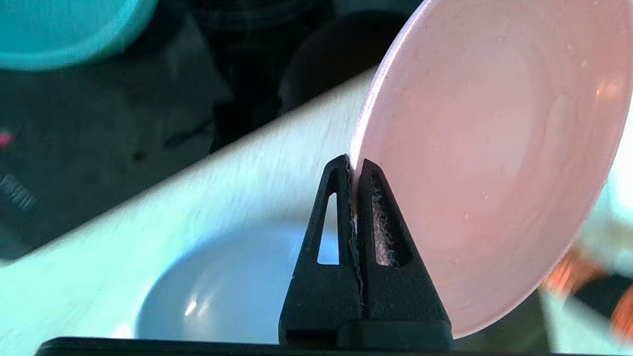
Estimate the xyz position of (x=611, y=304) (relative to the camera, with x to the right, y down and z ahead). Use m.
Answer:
(0.251, 0.106, 0.274)

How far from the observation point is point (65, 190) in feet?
0.674

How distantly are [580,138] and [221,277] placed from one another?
25.3 centimetres

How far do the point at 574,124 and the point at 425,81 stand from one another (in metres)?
0.105

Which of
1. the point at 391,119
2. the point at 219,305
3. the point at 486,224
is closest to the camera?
the point at 391,119

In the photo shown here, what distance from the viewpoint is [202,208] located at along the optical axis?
23.3 centimetres

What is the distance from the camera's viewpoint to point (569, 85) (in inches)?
6.56

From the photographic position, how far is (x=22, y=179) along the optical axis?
19.8 cm

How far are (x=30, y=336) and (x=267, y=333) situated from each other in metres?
0.177

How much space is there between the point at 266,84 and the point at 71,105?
0.117 metres

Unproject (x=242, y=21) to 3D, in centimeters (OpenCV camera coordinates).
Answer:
(-4.6, -9.7, 19.4)

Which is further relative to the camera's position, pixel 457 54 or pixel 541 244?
pixel 541 244

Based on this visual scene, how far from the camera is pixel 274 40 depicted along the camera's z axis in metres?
0.203

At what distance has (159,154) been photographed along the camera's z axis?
0.210m

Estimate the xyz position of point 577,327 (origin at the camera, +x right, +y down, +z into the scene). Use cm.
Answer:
(32.1, 18.0, 39.4)

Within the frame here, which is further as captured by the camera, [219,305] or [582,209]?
[219,305]

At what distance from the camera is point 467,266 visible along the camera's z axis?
7.33 inches

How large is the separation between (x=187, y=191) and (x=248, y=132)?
61 mm

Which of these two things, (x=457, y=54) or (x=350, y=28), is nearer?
(x=457, y=54)

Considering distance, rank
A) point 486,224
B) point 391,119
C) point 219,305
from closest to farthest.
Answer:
1. point 391,119
2. point 486,224
3. point 219,305

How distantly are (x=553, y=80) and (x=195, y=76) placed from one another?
20.2cm

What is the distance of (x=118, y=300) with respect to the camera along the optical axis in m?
0.244

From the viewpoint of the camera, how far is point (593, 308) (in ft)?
0.946
